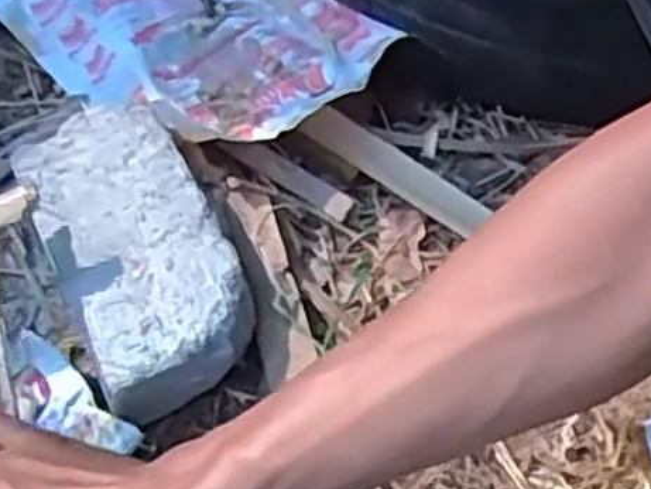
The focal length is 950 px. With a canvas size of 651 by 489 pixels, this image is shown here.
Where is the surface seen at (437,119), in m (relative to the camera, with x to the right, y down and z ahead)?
(0.083, -0.093, 0.697)

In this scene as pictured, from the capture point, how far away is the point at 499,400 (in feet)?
1.106

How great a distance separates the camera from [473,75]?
2.173ft

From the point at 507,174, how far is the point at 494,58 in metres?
0.081

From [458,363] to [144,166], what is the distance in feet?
1.039

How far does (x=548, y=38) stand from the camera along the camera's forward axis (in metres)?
0.592

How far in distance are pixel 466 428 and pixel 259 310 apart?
0.813 ft

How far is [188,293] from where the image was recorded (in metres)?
0.545

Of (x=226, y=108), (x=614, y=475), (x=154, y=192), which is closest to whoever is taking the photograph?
(x=614, y=475)

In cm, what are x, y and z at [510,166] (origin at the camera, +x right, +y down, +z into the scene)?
(13.0, -5.5, 66.1)

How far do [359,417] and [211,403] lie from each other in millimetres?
251

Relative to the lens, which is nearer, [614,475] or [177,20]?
[614,475]

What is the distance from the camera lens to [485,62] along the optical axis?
0.647 m

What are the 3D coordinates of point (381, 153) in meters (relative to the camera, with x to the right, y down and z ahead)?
(0.040, -0.064, 0.666)

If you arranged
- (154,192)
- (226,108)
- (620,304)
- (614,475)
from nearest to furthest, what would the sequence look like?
(620,304) → (614,475) → (154,192) → (226,108)

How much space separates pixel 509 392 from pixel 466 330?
27 mm

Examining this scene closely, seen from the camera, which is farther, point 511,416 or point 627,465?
point 627,465

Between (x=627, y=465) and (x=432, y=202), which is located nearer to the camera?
(x=627, y=465)

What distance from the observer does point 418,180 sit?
66.6 cm

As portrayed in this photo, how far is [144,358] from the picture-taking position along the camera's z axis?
52.5 centimetres

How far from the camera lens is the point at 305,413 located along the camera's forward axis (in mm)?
351

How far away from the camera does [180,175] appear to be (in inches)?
23.13

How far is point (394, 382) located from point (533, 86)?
361 millimetres
